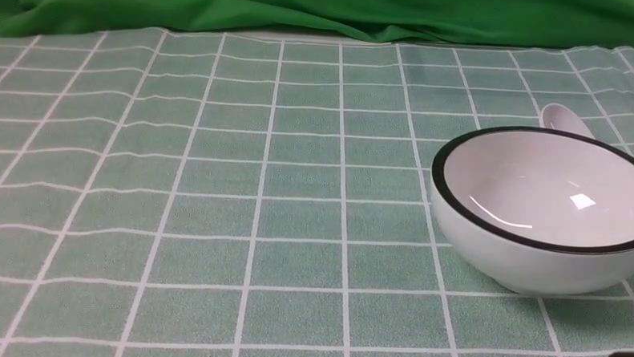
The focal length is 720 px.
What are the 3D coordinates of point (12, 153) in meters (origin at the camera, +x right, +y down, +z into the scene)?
(-0.177, -0.014, 0.446)

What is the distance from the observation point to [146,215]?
1.295 feet

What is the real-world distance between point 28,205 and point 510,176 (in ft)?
0.84

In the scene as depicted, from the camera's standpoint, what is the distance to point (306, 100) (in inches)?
20.59

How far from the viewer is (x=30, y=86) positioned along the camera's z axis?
52.2cm

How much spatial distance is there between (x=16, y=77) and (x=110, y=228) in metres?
0.21

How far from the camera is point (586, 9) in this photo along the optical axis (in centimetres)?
62.4

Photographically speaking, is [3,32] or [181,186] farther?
[3,32]

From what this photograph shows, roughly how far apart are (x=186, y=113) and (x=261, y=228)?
0.14 metres

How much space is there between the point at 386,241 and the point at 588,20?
1.184 ft

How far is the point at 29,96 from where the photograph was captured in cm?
51.0

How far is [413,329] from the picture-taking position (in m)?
0.32

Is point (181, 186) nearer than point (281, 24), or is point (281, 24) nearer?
point (181, 186)

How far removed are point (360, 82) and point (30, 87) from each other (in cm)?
23.0

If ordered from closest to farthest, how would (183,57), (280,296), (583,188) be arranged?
(280,296), (583,188), (183,57)

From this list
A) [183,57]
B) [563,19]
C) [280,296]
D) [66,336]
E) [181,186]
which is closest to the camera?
[66,336]

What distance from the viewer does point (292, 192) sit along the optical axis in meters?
0.42

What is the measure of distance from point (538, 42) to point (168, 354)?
17.76 inches

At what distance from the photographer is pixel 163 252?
368 mm

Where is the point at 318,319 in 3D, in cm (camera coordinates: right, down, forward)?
(0.1, 6.5, 32.9)

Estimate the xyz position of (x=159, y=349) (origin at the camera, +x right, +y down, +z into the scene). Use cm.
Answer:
(-6.6, 7.3, 31.1)

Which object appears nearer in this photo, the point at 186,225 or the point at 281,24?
the point at 186,225

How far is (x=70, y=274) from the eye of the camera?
0.35 meters
